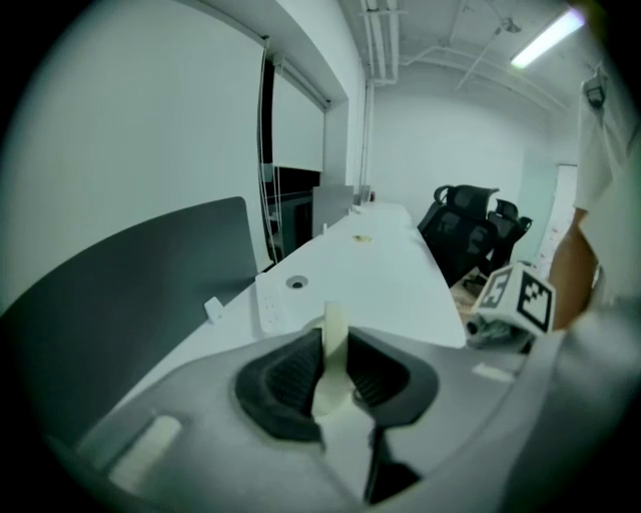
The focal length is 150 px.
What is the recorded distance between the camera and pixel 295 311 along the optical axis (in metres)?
0.352

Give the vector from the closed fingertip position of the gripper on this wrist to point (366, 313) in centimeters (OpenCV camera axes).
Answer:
(9.0, 8.9, 24.6)

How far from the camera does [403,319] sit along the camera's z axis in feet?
1.105

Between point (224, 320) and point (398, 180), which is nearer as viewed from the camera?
point (224, 320)

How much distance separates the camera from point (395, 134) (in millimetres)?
1827

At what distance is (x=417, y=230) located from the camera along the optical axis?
1.018 m

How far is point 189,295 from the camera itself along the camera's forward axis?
23.6cm

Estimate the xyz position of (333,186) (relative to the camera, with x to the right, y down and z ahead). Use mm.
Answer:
(36, -397, 824)

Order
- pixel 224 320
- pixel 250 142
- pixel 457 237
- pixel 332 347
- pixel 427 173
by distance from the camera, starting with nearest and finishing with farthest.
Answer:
pixel 332 347, pixel 224 320, pixel 250 142, pixel 457 237, pixel 427 173

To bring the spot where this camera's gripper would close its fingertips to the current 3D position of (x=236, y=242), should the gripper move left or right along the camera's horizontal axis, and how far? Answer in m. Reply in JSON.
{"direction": "left", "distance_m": 0.224}

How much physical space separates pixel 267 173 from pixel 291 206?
37.3 cm

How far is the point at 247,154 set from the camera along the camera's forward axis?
1.595 ft

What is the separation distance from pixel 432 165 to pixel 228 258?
276.1 centimetres

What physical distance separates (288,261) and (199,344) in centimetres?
38.6

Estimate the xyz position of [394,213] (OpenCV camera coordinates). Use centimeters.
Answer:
(71.4, -44.5, 149.8)

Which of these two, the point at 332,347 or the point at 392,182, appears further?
the point at 392,182

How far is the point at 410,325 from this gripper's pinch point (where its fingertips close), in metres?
0.307

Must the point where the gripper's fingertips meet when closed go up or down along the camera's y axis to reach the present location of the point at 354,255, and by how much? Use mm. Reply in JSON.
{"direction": "up", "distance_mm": 52}

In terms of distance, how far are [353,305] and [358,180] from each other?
6.820ft

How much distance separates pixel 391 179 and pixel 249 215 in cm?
231.7

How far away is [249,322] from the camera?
0.308 metres

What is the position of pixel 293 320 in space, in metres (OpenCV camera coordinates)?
(-0.075, 0.148, 0.328)

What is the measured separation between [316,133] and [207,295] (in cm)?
129.7

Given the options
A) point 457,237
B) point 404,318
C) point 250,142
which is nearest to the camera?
point 404,318

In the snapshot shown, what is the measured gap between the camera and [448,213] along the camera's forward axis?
2.479 feet

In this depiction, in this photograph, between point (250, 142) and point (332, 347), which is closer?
point (332, 347)

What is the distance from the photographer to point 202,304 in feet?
0.874
